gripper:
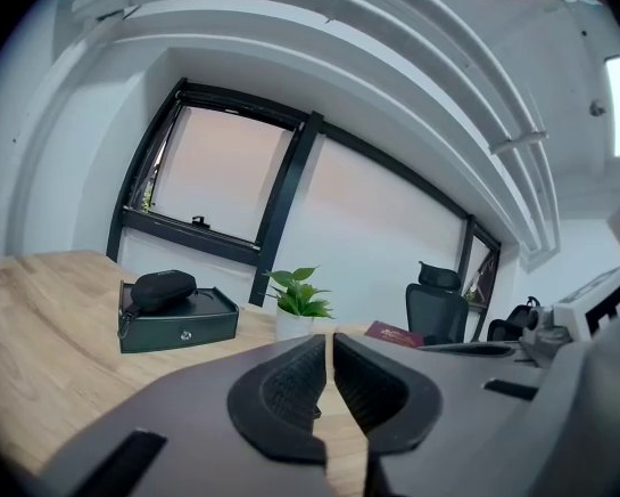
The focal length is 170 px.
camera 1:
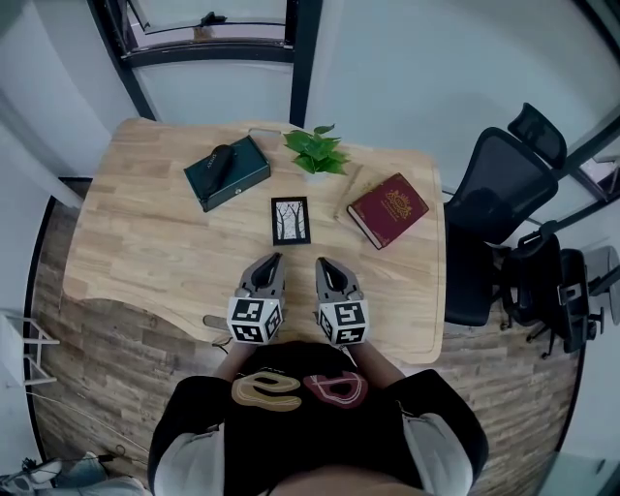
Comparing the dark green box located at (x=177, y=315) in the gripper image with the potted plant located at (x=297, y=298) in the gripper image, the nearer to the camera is the dark green box.
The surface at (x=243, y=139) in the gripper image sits 922 mm from the camera.
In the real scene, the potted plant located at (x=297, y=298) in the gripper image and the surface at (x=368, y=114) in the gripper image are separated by 992 mm, point to point.
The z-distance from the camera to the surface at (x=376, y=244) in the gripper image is 1098 mm.
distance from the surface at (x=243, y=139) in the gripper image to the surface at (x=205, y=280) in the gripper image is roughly 841 mm
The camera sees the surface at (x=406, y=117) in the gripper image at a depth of 742 mm.
